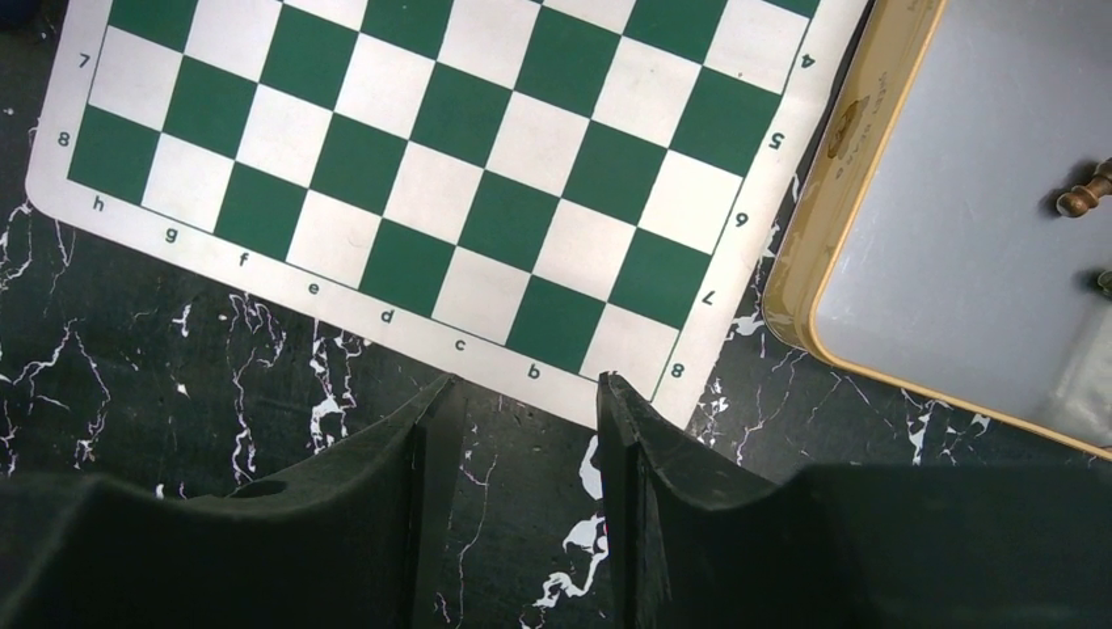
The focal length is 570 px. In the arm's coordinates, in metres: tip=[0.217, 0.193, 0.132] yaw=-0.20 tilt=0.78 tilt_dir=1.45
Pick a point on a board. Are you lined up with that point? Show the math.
Board: pixel (480, 176)
Where the gripper would land if lowered straight down: (557, 334)
Offset right in the image: about -0.034 m
Offset up in the image: about 0.074 m
Image right, in the arm's axes = (cos(yaw), sin(yaw)) = (cos(-0.20), sin(-0.20)) = (0.980, -0.199)
Image up, in the arm's axes = (-sin(yaw), cos(yaw)) = (0.199, 0.980)
Move = offset right * image right + offset up * image up = -0.034 * (0.980, -0.199) + 0.074 * (0.199, 0.980) = (-0.019, 0.079) m
Goal = tip + move = (0.217, 0.193) + (-0.019, 0.079) = (0.198, 0.272) m
Length of the move = sqrt((-0.019)^2 + 0.079^2) = 0.081 m
Lined up (within 0.02 m)? 0.081 >= 0.02, so no
